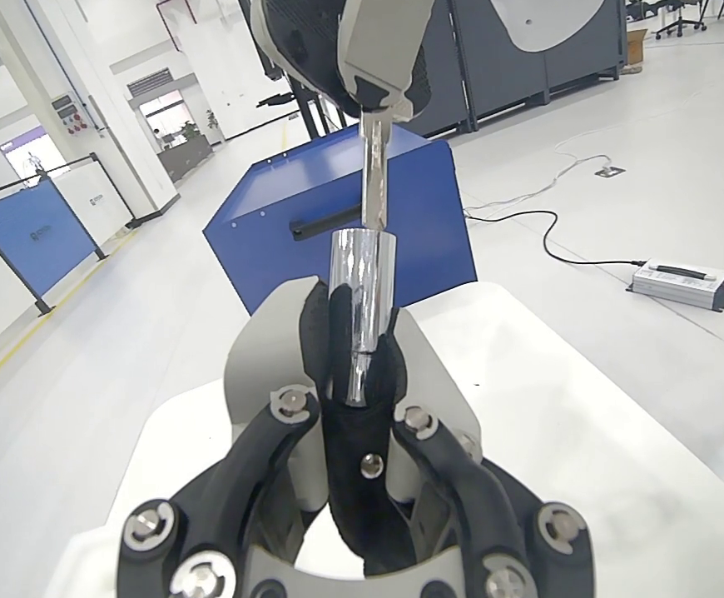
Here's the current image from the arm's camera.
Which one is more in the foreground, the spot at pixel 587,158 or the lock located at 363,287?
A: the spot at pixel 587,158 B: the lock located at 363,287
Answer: B
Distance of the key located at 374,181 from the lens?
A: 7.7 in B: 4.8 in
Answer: B
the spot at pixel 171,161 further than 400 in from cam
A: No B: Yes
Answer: A
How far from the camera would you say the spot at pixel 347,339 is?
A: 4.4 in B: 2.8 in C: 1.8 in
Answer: A
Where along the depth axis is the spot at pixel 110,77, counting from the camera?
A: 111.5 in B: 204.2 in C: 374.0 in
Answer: B
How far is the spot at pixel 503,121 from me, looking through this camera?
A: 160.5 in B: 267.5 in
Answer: A
